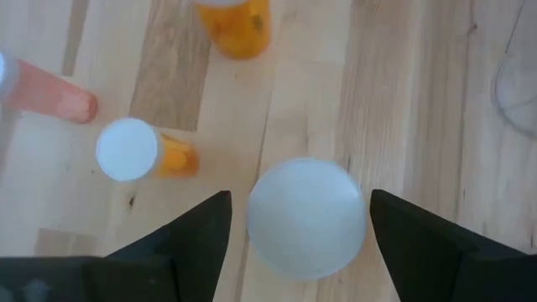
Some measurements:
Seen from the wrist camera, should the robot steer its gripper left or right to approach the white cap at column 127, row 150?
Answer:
Left
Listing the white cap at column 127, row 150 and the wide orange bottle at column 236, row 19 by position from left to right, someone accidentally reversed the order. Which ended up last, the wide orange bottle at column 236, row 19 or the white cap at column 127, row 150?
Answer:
The white cap
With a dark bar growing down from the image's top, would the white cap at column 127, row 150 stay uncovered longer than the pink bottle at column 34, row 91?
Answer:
Yes
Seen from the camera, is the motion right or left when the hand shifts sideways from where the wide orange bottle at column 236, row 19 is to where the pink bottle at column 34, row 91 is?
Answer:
Left
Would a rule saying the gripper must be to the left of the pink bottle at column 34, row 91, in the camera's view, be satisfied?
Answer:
No
